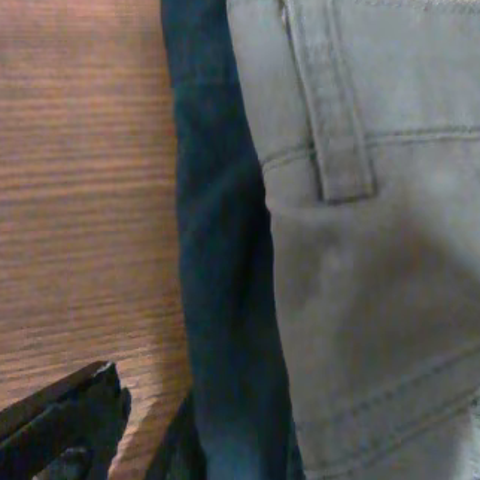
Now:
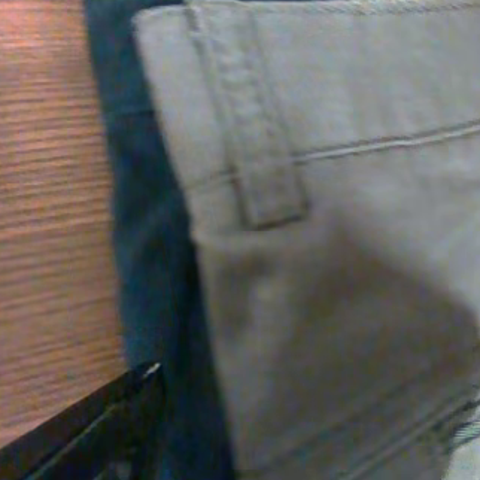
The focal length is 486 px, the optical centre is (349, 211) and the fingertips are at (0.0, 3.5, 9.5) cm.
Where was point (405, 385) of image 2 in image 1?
[450, 362]
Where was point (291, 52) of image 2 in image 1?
[368, 40]
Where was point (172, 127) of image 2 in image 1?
[254, 101]
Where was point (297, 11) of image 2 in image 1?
[374, 1]
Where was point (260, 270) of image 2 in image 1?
[329, 242]
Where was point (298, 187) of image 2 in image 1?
[369, 167]
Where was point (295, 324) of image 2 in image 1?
[358, 295]
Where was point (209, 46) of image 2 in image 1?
[296, 28]
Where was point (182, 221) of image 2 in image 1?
[252, 191]
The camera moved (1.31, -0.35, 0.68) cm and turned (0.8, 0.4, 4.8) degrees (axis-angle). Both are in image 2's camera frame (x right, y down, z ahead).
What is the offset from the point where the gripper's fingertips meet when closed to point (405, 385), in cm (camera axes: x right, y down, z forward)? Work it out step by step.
Match in image 1: (450, 362)
Lens distortion: small
Without the rotation = (450, 362) rotated by (-0.8, -0.4, -4.8) degrees = (459, 360)
Parallax in x = 459 − 405 = 54 px
Pixels from centre = 459 − 349 = 110 px
Depth = (focal length × move right − pixels from centre × move ahead) / parallax = (486 × 1.31 − 110 × 0.68) / 54 = (636.66 − 74.8) / 54 = 561.86 / 54 = 10.4 cm
Right of the camera = (x − centre x) × depth / focal length = (405 − 349) × 10.4 / 486 = 1.2 cm
Down from the camera = (y − centre y) × depth / focal length = (385 − 211) × 10.4 / 486 = 3.7 cm
From the fingertips = (right, down, depth) − fingertips = (1.2, 3.7, 10.4) − (0.0, 3.5, 9.5) = (1.2, 0.2, 0.9) cm
Is that point where the fingertips would close? maybe
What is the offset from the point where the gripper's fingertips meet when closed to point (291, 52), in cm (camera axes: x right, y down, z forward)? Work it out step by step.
Match in image 1: (368, 40)
Lens distortion: small
Without the rotation = (368, 40) rotated by (-0.8, -0.4, -4.8) degrees = (351, 47)
Parallax in x = 351 − 291 = 60 px
Pixels from centre = 351 − 349 = 2 px
Depth = (focal length × move right − pixels from centre × move ahead) / parallax = (486 × 1.31 − 2 × 0.68) / 60 = (636.66 − 1.36) / 60 = 635.3 / 60 = 10.6 cm
Right of the camera = (x − centre x) × depth / focal length = (291 − 349) × 10.6 / 486 = -1.3 cm
Down from the camera = (y − centre y) × depth / focal length = (52 − 211) × 10.6 / 486 = -3.5 cm
From the fingertips = (right, down, depth) − fingertips = (-1.3, -3.5, 10.6) − (0.0, 3.5, 9.5) = (-1.3, -7.0, 1.1) cm
Is that point where the fingertips would close? no
